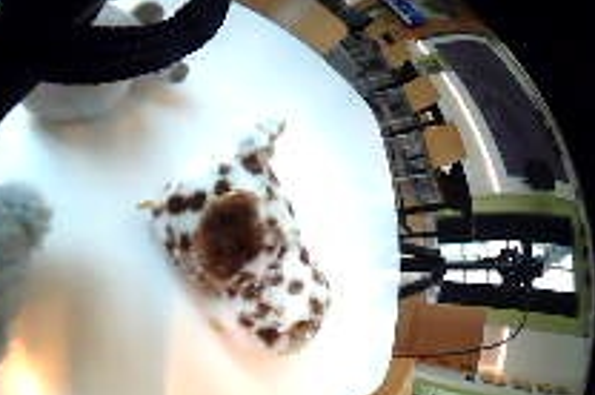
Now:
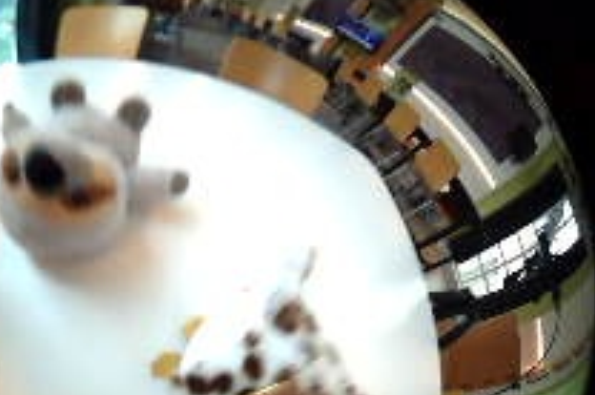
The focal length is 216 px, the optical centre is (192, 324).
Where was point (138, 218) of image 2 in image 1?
[138, 98]
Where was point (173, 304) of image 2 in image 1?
[160, 167]
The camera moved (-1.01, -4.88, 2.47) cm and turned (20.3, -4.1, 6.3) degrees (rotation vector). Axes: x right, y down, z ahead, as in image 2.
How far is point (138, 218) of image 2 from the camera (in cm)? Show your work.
Same point in image 1: (138, 98)
Lens distortion: too large to triangulate
Estimated depth ≈ 17.3 cm
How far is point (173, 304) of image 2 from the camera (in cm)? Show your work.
Same point in image 1: (160, 167)
Lens distortion: too large to triangulate
Estimated depth ≈ 15.7 cm
